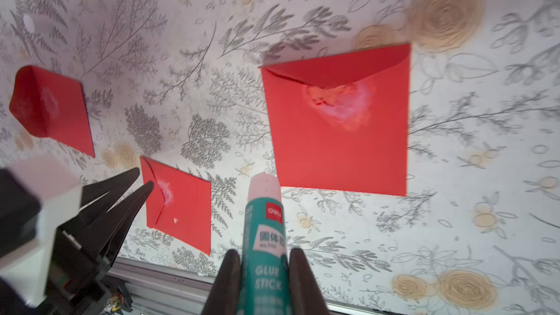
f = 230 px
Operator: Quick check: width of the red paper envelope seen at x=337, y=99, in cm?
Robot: 11.5 centimeters, roughly.
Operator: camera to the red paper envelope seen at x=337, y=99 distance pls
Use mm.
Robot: 191 millimeters from the camera.
